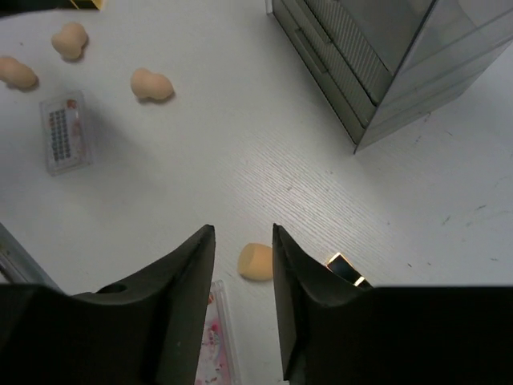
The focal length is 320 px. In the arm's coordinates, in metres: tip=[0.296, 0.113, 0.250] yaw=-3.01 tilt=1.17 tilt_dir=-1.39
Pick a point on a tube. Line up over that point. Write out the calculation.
Tube: pixel (349, 271)
Spot straight below the gripper: (272, 265)
Gap right in the image: about 0.086 m
Gap up in the image: about -0.008 m
Image right, in the arm's axes = (cos(yaw), sin(yaw)) = (cos(-3.01), sin(-3.01)) = (-0.991, -0.131)
Image up, in the arm's axes = (-sin(yaw), cos(yaw)) = (0.131, -0.991)
Move = gap right * image right + gap up * image up = 0.086 * (-0.991, -0.131) + (-0.008) * (0.131, -0.991) = (-0.086, -0.003) m
New position = tip + move = (0.296, 0.113) + (-0.086, -0.003) = (0.210, 0.110) m
Distance to move = sqrt((-0.086)^2 + (-0.003)^2) = 0.086 m
Lined up before the move (within 0.02 m)? 0.086 >= 0.02, so no
